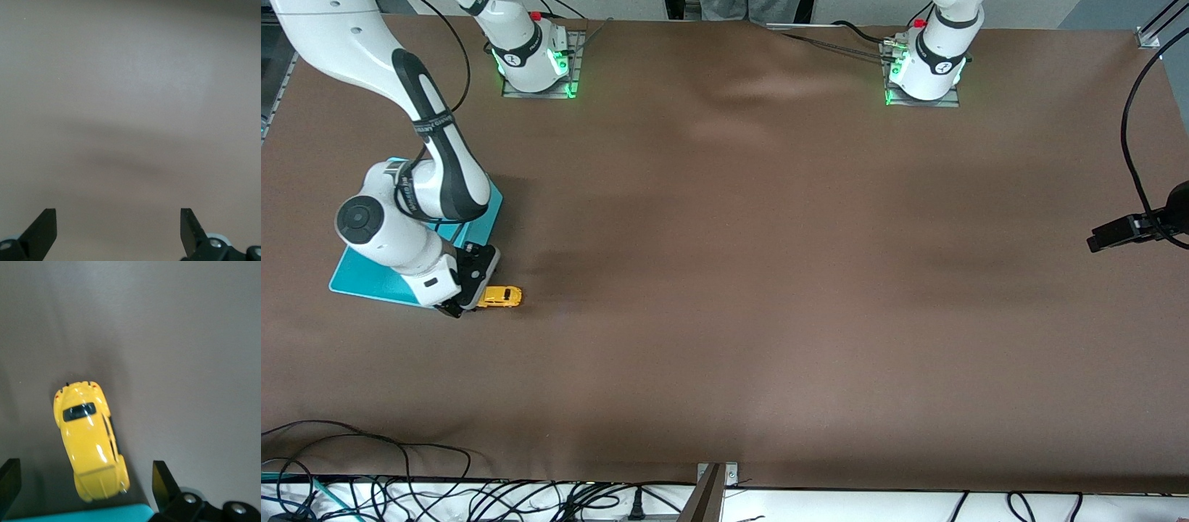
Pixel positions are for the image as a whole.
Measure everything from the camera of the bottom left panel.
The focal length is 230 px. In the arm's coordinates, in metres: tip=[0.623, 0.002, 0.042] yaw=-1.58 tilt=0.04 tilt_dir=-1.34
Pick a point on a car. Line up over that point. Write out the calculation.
Car: at (89, 441)
Spot straight below the gripper: (88, 459)
Error right in the image ~ 0.001 m
Error up in the image ~ 0.014 m
Image right, in the arm's axes = (cos(yaw), sin(yaw)) = (cos(-1.58), sin(-1.58)) = (-0.009, -1.000)
Image up, in the arm's axes = (-sin(yaw), cos(yaw)) = (1.000, -0.009)
Move = error right * image right + error up * image up = 0.001 * (-0.009, -1.000) + 0.014 * (1.000, -0.009) = (0.014, -0.001) m
New position = tip + move = (0.623, 0.002) + (0.014, -0.001) = (0.637, 0.001) m
Distance to move = sqrt(0.014**2 + (-0.001)**2) = 0.014 m
Lined up before moving (within 0.02 m)? 0.014 < 0.02, so yes
